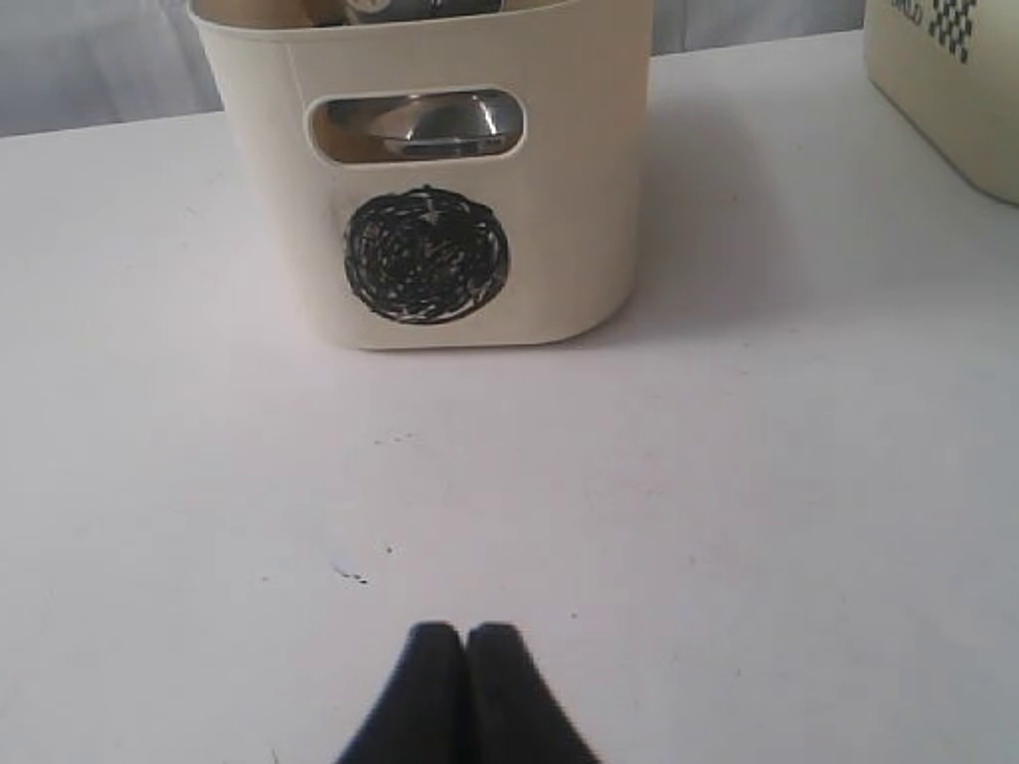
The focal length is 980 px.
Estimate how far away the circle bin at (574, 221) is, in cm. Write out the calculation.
Real size ≈ 15.1 cm
Edges: (259, 176), (639, 176)
Size in pixels = 639 - 259 = 380 px
Depth = focal length * real size / size in pixels = 980 * 15.1 / 380 = 38.9 cm
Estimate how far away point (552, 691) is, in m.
0.28
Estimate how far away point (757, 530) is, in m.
0.33
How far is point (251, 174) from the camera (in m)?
0.39
